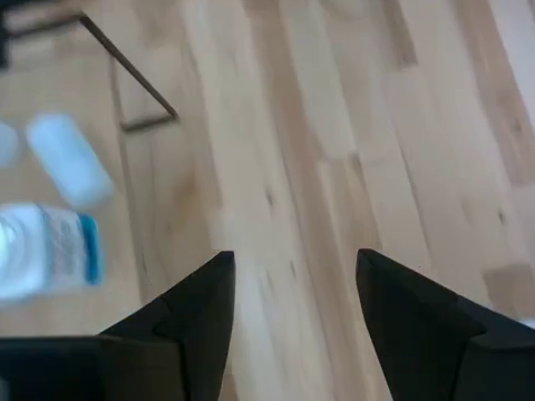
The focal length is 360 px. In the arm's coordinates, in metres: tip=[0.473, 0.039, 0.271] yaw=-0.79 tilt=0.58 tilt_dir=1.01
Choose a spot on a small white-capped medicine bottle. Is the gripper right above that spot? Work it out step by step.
Small white-capped medicine bottle: pixel (19, 251)
Going straight down, the gripper lands at: (312, 279)
Offset right in the picture ≈ -0.145 m
Offset up in the picture ≈ 0.011 m
Picture right, in the arm's axes = (cos(yaw), sin(yaw)) = (cos(-0.79), sin(-0.79)) = (0.704, -0.710)
Picture up, in the arm's axes = (-sin(yaw), cos(yaw)) = (0.710, 0.704)
Move = offset right × picture right + offset up × picture up = -0.145 × (0.704, -0.710) + 0.011 × (0.710, 0.704) = (-0.094, 0.111) m
Target = tip + move = (0.473, 0.039) + (-0.094, 0.111) = (0.379, 0.150) m
Length of the move = √((-0.094)² + 0.111²) = 0.145 m
Lined up (within 0.02 m)? 0.145 ≥ 0.02, so no
